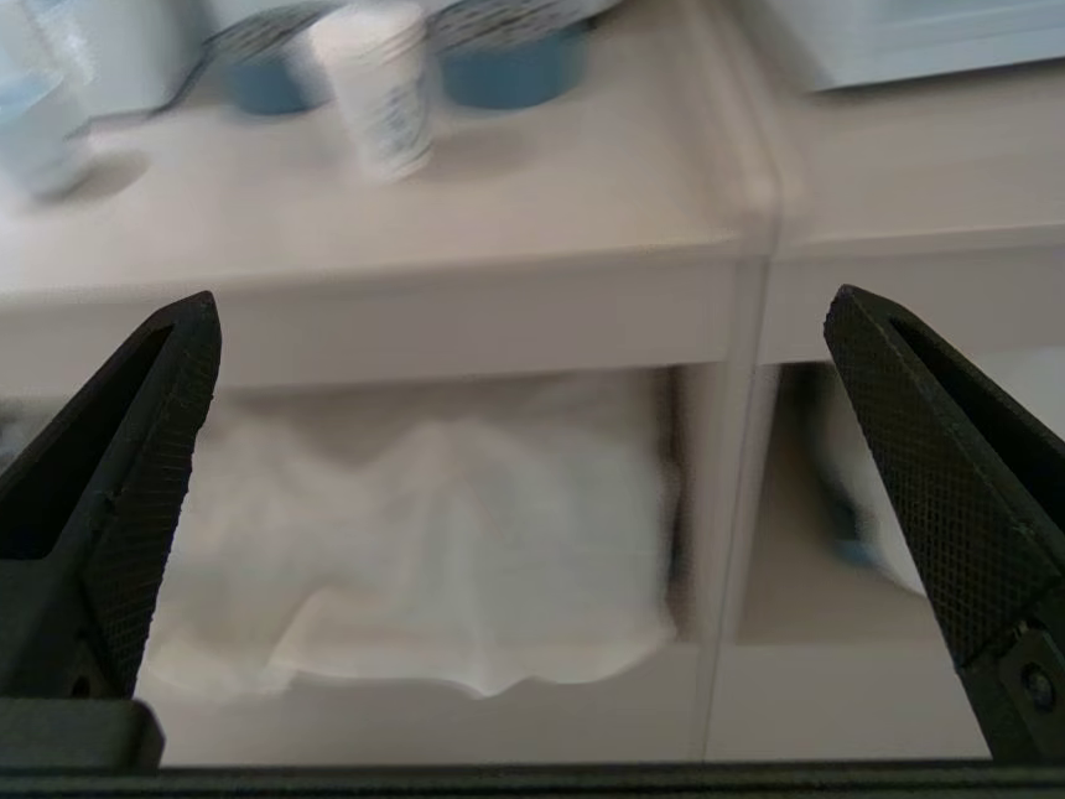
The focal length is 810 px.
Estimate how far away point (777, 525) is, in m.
0.87
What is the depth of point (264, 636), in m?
0.87
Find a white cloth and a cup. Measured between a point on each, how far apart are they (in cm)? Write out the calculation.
White cloth: at (422, 528), depth ≈ 79.8 cm
Cup: at (26, 113), depth ≈ 57.7 cm
Gap in the image plane ≈ 43.8 cm
Depth gap = 79.8 − 57.7 = 22.1 cm
Distance = √(gap in the image plane² + depth gap²) = √(43.8² + 22.1²) = 49.1 cm
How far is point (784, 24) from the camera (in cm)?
60.9
